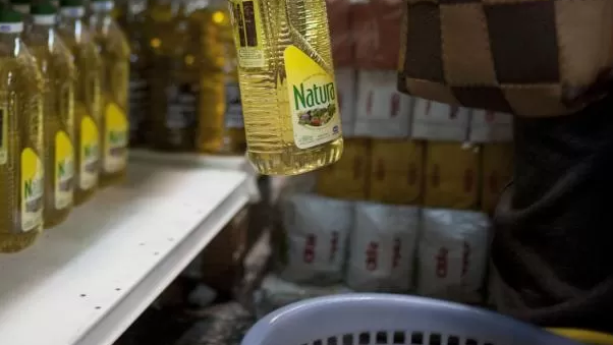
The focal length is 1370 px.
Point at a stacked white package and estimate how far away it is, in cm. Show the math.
Position in the image: (452, 254)
Edges: (452, 300), (453, 210)
Apparent span = √((453 - 452)² + (300 - 210)²) = 90 px
Actual span ≈ 13.2 cm
Distance from the camera = focal length · actual span / apparent span = 1370 · 13.2 / 90 = 200.9 cm
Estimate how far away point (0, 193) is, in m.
1.485
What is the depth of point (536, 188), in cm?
163.9
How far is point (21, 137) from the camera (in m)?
1.490
